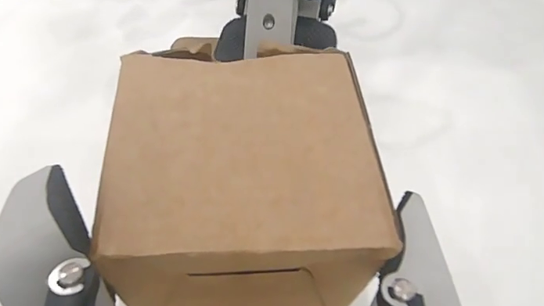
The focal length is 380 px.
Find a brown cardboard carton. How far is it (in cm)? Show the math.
Location: (243, 205)
Endpoints: (99, 188), (383, 174)
Size in pixels = sqrt((383 - 99)**2 + (188 - 174)**2) = 284 px
Real size ~ 7.6 cm
Depth = focal length * real size / size in pixels = 380 * 7.6 / 284 = 10.2 cm
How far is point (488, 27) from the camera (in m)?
0.28
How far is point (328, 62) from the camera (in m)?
0.13
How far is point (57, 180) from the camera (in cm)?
10.3
